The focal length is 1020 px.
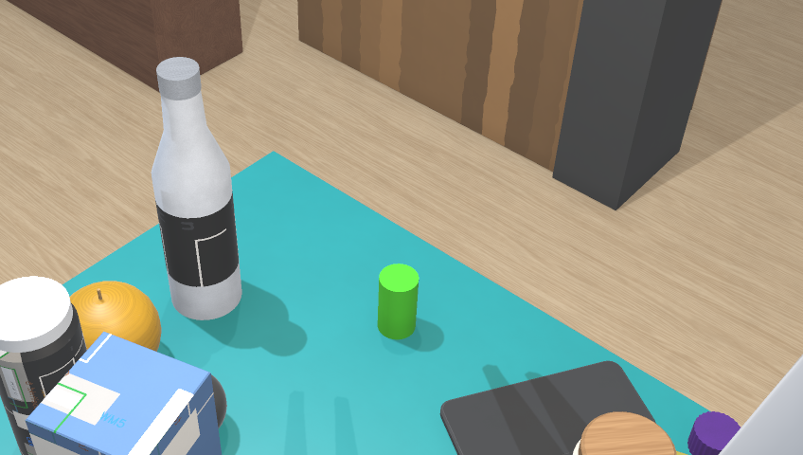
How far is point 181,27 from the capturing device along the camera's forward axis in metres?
2.286

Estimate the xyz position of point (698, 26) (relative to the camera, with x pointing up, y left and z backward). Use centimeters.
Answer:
(38.7, -57.1, -197.1)

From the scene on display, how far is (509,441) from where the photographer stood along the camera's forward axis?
77.3 cm

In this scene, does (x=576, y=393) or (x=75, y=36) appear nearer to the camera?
(x=576, y=393)

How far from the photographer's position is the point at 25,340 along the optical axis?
0.650 metres

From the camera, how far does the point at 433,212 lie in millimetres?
2084

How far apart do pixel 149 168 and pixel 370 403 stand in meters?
1.465

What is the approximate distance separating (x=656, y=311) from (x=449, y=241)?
41.8 centimetres

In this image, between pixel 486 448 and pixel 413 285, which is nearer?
pixel 486 448

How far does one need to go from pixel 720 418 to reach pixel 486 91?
4.881 ft

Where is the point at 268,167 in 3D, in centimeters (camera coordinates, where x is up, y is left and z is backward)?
(6.0, 13.2, -101.5)

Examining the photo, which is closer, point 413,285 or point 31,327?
point 31,327

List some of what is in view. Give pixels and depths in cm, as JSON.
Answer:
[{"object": "cylinder", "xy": [398, 300], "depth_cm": 82.3}, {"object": "cap", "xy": [711, 433], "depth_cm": 76.8}]

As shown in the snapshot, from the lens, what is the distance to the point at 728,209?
2128 millimetres

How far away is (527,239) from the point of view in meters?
2.036

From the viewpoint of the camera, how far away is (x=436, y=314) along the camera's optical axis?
0.877 metres

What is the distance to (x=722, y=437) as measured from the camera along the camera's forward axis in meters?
0.766

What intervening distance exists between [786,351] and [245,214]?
4.064ft
